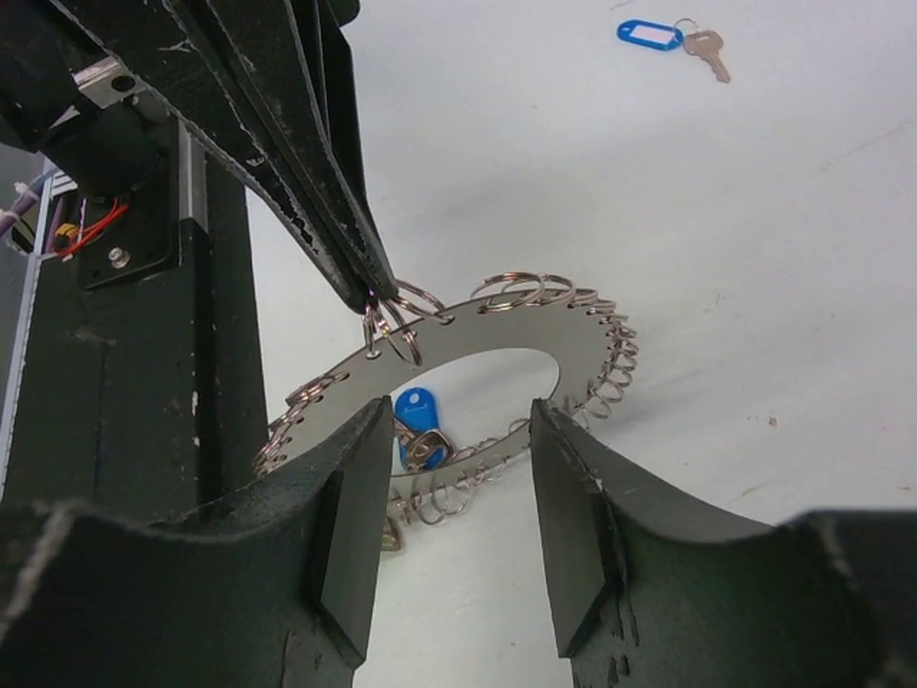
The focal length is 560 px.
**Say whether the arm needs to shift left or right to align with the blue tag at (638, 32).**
right

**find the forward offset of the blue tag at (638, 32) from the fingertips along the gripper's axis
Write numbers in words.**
thirty-five centimetres

